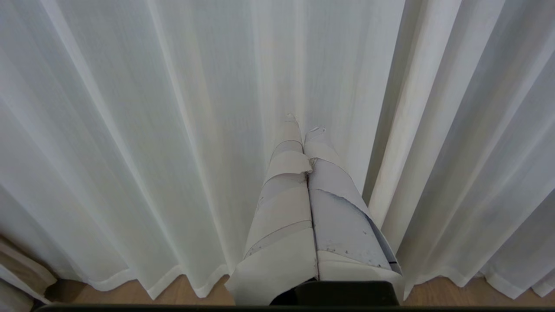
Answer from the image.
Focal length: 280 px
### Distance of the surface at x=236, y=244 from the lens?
89.8 cm.

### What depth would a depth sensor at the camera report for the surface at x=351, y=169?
67.9 cm.

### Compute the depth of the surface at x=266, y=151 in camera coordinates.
66.1 cm.

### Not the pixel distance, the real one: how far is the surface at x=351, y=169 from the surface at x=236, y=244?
45.2 cm.

